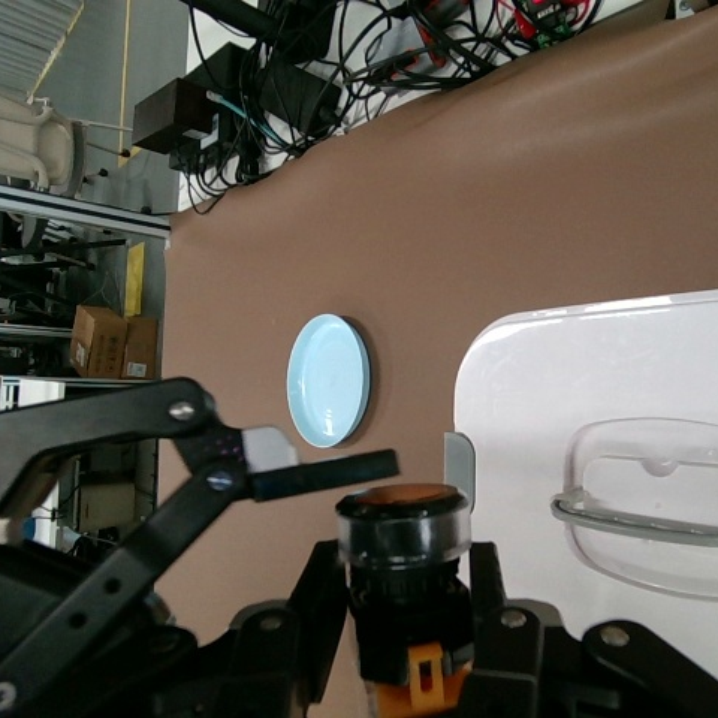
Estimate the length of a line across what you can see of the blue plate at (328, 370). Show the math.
Physical size: about 18.1 cm
Edge pixels: (329, 314), (329, 446)
Size in the image = 446 - 314 = 132 px
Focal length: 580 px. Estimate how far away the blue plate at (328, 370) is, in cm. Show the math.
Depth = focal length * physical size / size in the image = 580 * 18.1 / 132 = 79.5 cm
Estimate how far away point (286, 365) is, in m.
0.92
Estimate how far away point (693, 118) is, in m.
0.48
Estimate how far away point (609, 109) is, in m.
0.54
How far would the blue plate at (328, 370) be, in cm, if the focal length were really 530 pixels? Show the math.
Depth = focal length * physical size / size in the image = 530 * 18.1 / 132 = 72.7 cm
